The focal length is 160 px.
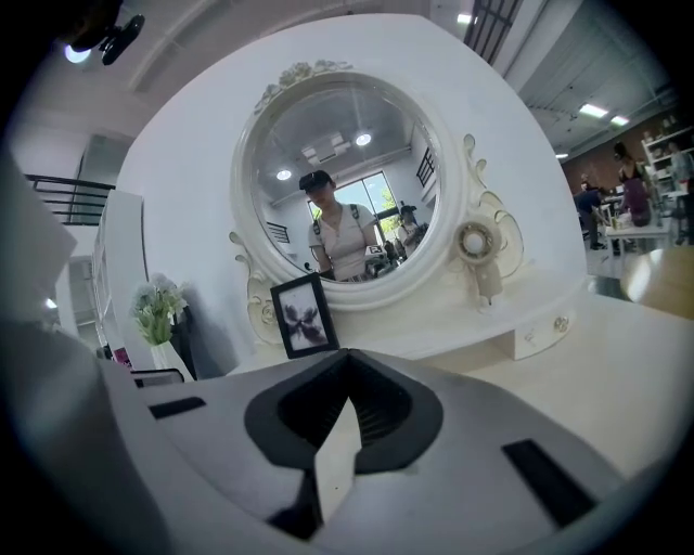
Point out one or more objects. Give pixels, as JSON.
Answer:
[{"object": "tabletop", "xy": [510, 395]}]

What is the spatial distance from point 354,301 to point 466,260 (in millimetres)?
216

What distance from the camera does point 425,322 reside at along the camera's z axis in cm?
29.7

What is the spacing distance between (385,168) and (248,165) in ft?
1.199

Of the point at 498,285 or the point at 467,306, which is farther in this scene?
the point at 467,306

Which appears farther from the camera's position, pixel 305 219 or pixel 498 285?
pixel 305 219

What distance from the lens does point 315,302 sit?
1.028ft

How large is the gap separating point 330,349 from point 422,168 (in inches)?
17.17

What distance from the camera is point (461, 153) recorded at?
0.256 metres

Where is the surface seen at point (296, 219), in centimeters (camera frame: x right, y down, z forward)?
(-13.3, -13.0, 38.9)

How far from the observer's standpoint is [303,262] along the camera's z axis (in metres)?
0.377

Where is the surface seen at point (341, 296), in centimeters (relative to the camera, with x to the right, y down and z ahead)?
(-1.7, 5.0, 32.5)

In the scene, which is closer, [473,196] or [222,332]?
[473,196]

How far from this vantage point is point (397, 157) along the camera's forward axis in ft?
1.111

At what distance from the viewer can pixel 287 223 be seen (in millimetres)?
390

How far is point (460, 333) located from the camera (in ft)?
0.699

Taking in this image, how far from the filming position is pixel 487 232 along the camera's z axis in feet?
0.624

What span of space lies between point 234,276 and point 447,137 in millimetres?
654
